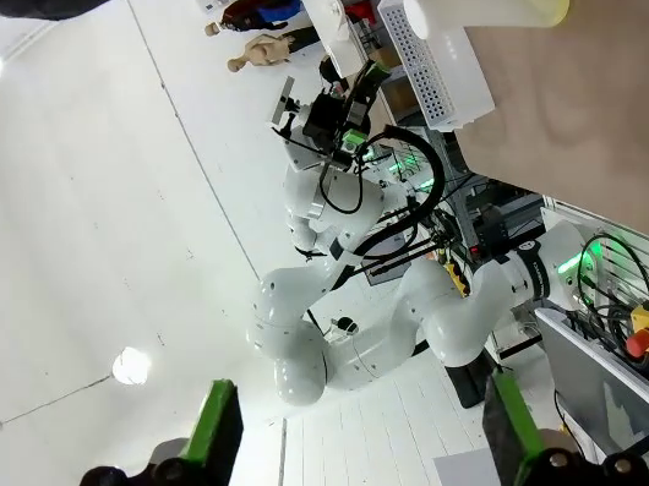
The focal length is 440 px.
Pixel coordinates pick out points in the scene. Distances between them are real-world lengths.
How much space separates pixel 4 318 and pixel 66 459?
1555 millimetres

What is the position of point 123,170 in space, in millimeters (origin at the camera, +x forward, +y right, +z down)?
(4287, -2107, -771)

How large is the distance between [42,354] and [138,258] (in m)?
1.528

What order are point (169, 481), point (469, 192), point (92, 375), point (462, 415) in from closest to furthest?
point (169, 481) < point (469, 192) < point (462, 415) < point (92, 375)

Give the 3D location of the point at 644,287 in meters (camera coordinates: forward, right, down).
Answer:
(0.651, 0.576, 0.072)

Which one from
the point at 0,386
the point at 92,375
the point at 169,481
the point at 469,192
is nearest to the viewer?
the point at 169,481

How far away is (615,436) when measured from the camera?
2.664 ft

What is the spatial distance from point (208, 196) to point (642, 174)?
4371mm

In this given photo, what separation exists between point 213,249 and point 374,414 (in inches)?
94.89

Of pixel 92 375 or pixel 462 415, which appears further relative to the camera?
pixel 92 375

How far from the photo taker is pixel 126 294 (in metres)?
4.638

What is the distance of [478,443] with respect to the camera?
2.662 metres

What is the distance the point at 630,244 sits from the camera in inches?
26.05

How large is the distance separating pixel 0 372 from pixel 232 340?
260.4 centimetres

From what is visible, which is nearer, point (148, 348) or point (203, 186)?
point (203, 186)

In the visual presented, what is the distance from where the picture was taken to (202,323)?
189.76 inches

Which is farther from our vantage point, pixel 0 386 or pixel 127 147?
pixel 127 147

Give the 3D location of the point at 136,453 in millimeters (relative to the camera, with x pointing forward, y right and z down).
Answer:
(3945, -1973, 2141)

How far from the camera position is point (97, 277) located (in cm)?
453.9

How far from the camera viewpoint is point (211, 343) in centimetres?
488.6

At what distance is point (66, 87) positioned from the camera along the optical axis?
3.951 meters

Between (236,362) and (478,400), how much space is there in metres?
2.923

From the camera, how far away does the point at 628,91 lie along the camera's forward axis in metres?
0.358
